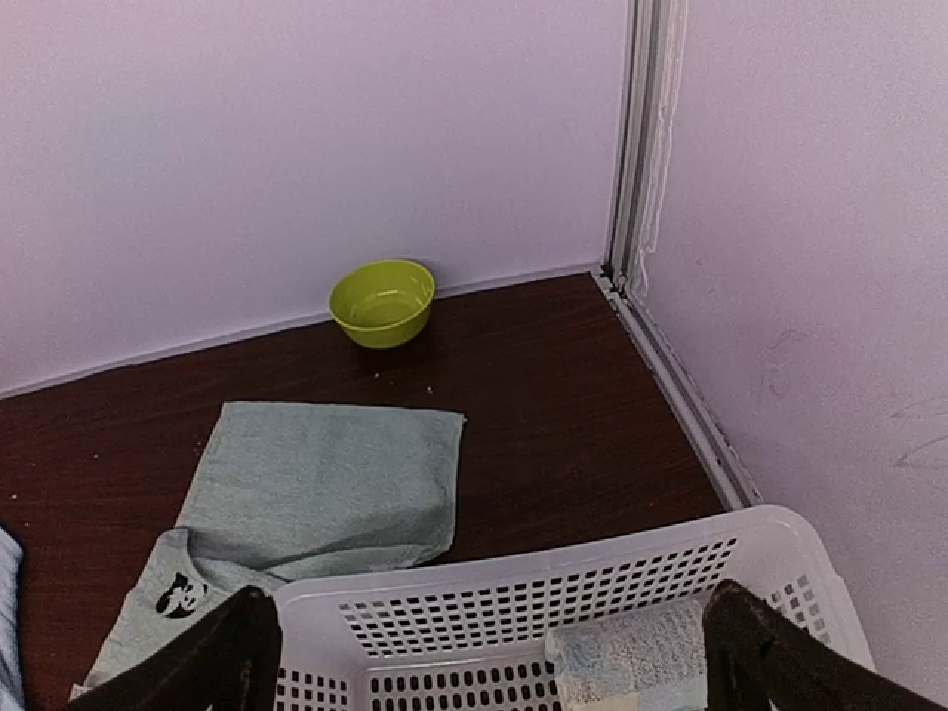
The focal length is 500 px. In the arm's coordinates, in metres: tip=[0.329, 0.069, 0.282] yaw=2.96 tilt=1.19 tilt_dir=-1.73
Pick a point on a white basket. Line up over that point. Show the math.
White basket: at (442, 637)
Going straight down, the gripper lands at: (513, 709)
Error right in the image ≈ -0.045 m
Error up in the image ≈ 0.049 m
Image right, in the arm's axes = (cos(yaw), sin(yaw)) = (cos(2.96), sin(2.96)) = (-0.984, 0.181)
Image up, in the arm's axes = (-sin(yaw), cos(yaw)) = (-0.181, -0.984)
Move = error right × image right + error up × image up = -0.045 × (-0.984, 0.181) + 0.049 × (-0.181, -0.984) = (0.035, -0.056) m
Target = tip + move = (0.329, 0.069) + (0.035, -0.056) = (0.364, 0.013) m
Length of the move = √(0.035² + (-0.056)²) = 0.066 m
Lined up before the move (within 0.02 m)? 0.066 ≥ 0.02, so no
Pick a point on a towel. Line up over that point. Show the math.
Towel: at (307, 489)
Going straight down, the gripper lands at: (513, 709)
Error right in the image ≈ -0.174 m
Error up in the image ≈ 0.182 m
Image right, in the arm's axes = (cos(yaw), sin(yaw)) = (cos(2.96), sin(2.96)) = (-0.984, 0.181)
Image up, in the arm's axes = (-sin(yaw), cos(yaw)) = (-0.181, -0.984)
Move = error right × image right + error up × image up = -0.174 × (-0.984, 0.181) + 0.182 × (-0.181, -0.984) = (0.138, -0.211) m
Target = tip + move = (0.329, 0.069) + (0.138, -0.211) = (0.467, -0.142) m
Length of the move = √(0.138² + (-0.211)²) = 0.252 m
Lined up before the move (within 0.02 m)? 0.252 ≥ 0.02, so no
